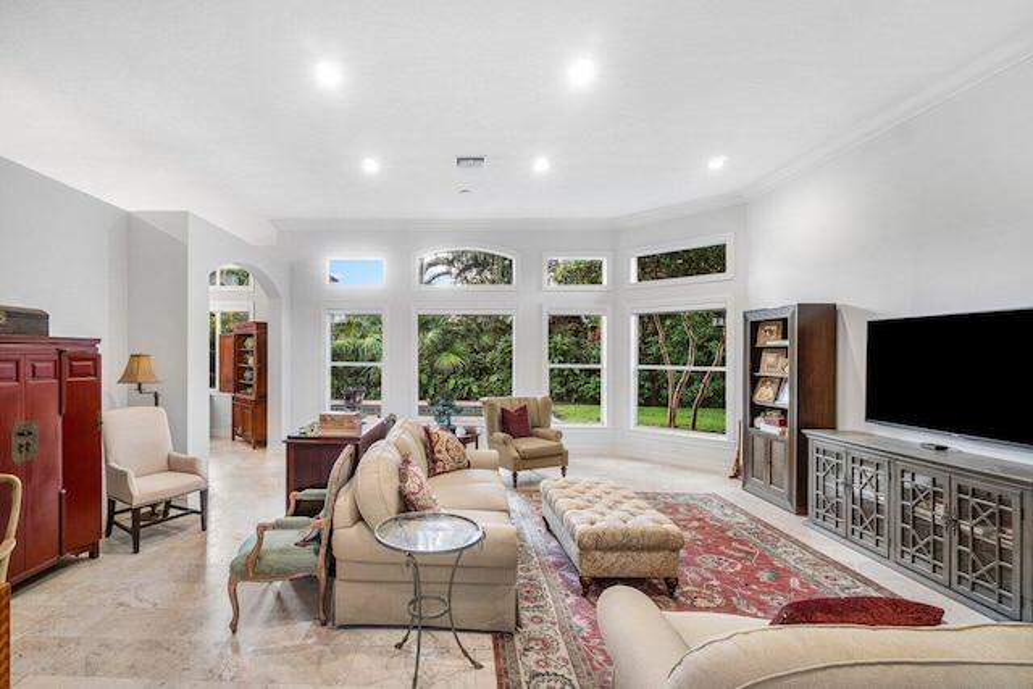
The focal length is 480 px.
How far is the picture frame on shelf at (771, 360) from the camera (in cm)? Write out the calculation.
Edges: (759, 362), (788, 362)
Real size ≈ 30.1 cm
Size in pixels = 788 − 759 = 29 px
Distance = focal length × real size ÷ size in pixels = 480 × 30.1 ÷ 29 = 498.2 cm
